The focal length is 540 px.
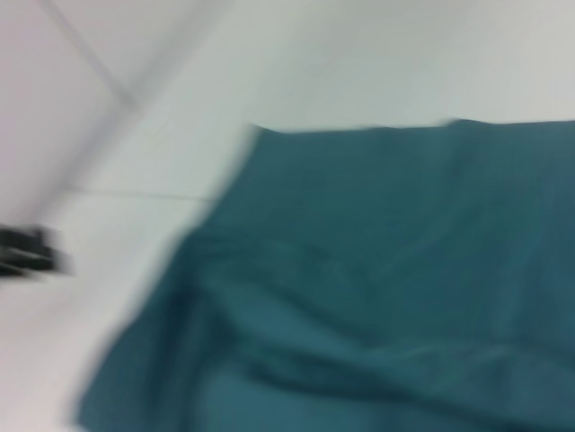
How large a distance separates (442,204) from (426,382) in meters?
0.154

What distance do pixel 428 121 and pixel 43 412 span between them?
0.449 m

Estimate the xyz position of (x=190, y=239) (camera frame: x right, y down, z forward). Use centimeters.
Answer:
(-10.5, 2.1, 55.3)

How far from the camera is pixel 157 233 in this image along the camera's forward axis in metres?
0.603

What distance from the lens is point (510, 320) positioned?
34.7cm

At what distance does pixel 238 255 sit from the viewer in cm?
50.4

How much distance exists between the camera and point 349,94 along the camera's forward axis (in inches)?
24.19

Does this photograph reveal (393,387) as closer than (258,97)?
Yes

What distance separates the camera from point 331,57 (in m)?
0.687

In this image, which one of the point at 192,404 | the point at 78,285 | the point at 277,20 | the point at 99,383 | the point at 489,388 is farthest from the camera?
the point at 277,20

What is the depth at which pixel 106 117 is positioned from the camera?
0.876 metres

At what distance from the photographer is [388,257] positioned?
0.426 m

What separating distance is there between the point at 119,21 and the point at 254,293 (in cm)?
69.7

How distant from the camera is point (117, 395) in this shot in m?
0.460

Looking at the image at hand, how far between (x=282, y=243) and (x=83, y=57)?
621 mm

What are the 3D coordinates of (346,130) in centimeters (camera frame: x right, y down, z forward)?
(5.5, -9.1, 56.2)

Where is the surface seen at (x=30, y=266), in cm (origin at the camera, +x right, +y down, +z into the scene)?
(-24.9, 4.5, 52.2)

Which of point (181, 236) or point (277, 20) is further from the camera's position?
point (277, 20)

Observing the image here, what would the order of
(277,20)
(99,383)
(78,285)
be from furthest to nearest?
(277,20) → (78,285) → (99,383)

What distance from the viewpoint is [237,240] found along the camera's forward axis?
51.8 cm

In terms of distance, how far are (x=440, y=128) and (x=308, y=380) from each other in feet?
0.858

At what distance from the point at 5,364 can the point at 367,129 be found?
0.449 metres
